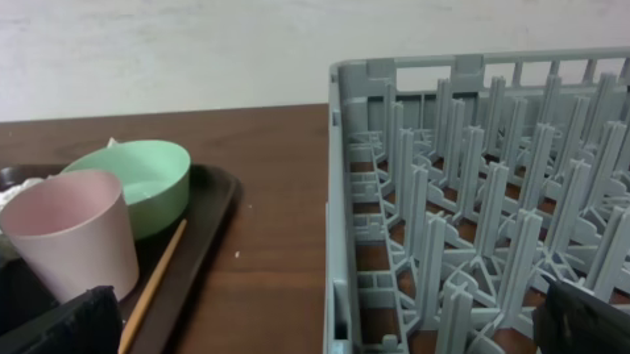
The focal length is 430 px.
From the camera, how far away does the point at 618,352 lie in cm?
6.8

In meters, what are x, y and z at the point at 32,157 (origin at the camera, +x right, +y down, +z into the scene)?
(-0.353, -0.025, 0.535)

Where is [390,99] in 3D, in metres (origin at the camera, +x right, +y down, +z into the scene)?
(0.083, -0.085, 0.465)

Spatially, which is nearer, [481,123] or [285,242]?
[285,242]

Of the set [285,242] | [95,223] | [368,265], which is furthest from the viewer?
[285,242]

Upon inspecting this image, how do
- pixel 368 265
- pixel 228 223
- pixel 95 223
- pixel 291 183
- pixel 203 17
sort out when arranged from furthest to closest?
pixel 203 17 → pixel 291 183 → pixel 228 223 → pixel 368 265 → pixel 95 223

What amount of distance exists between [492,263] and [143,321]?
25.3 centimetres

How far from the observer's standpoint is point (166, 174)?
0.432 metres

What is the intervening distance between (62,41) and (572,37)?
695 millimetres

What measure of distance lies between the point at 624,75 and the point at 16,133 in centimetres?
75.0

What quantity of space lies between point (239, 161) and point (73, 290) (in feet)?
0.770

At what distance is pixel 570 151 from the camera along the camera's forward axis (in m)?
0.384

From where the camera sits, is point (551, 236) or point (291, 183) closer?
point (551, 236)

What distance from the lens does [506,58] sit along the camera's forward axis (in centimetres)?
43.3

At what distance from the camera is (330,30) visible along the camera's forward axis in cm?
56.7

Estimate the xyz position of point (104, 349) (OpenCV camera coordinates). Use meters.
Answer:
(-0.045, 0.037, 0.093)

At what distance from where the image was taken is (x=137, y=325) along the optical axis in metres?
0.293

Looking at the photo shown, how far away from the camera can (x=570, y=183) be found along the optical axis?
0.289 meters

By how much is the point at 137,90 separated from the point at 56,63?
0.376 ft

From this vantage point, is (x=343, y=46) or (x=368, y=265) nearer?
(x=368, y=265)

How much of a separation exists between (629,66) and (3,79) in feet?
2.574

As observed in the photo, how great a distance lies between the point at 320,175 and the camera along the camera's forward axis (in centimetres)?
45.3

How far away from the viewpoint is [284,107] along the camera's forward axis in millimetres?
613
